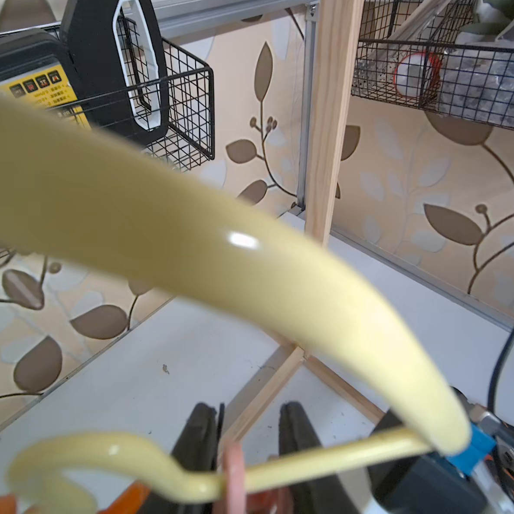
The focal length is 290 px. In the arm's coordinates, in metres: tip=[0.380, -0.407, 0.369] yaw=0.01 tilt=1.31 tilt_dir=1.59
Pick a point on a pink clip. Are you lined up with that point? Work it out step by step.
Pink clip: at (233, 466)
Where the gripper would land if lowered straight down: (249, 417)
Gap right in the image ≈ -0.002 m
Gap up in the image ≈ -0.019 m
Image right, in the arm's axes = (cos(yaw), sin(yaw)) = (cos(0.01), sin(0.01)) = (1.000, 0.010)
Image up, in the arm's axes = (-sin(yaw), cos(yaw)) = (-0.010, 1.000)
Move = gap right × image right + gap up × image up = -0.002 × (1.000, 0.010) + (-0.019) × (-0.010, 1.000) = (-0.002, -0.019) m
Goal = tip + move = (0.380, -0.407) + (-0.002, -0.019) = (0.378, -0.426) m
Distance to move = √((-0.002)² + (-0.019)²) = 0.019 m
Lined up (within 0.02 m)? 0.019 < 0.02, so yes
